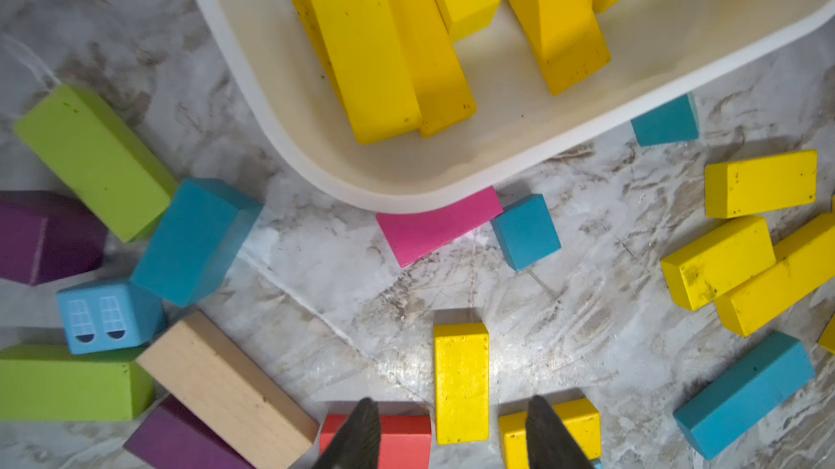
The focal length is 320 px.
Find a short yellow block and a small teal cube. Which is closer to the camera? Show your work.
Short yellow block: pixel (764, 184), depth ≈ 18.7 cm
Small teal cube: pixel (209, 217), depth ≈ 13.8 cm
Compare the depths: 13.8 < 18.7
Closer: small teal cube
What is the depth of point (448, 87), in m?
0.15
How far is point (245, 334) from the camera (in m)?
0.17
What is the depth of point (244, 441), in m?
0.16
